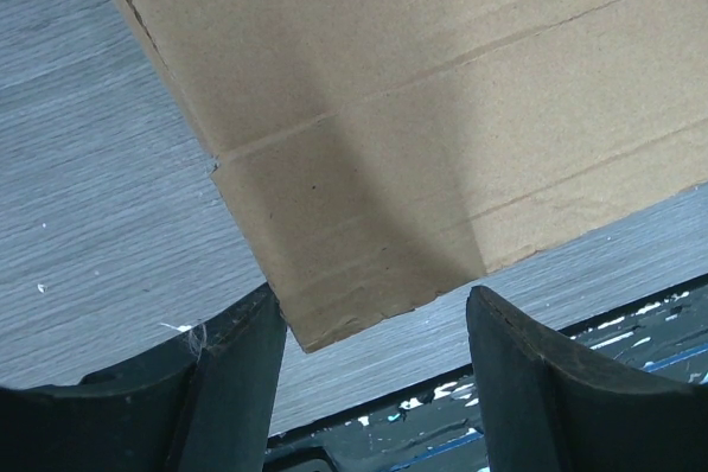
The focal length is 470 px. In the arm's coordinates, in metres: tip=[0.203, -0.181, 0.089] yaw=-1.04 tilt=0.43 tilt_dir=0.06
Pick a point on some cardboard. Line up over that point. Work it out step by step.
Cardboard: at (422, 116)
Where the gripper would land: (373, 285)
Error right in the image ≈ 0.010 m
Error up in the image ≈ 0.057 m
Image right, in the arm's axes = (cos(yaw), sin(yaw)) = (cos(-1.04), sin(-1.04)) = (0.506, -0.862)
Image up, in the arm's axes = (-sin(yaw), cos(yaw)) = (0.862, 0.506)
Move = error right × image right + error up × image up = 0.010 × (0.506, -0.862) + 0.057 × (0.862, 0.506) = (0.054, 0.020) m
Target = tip + move = (0.203, -0.181) + (0.054, 0.020) = (0.257, -0.161) m
Length of the move = √(0.054² + 0.020²) = 0.058 m
Already lined up (within 0.02 m)? 0.058 ≥ 0.02, so no
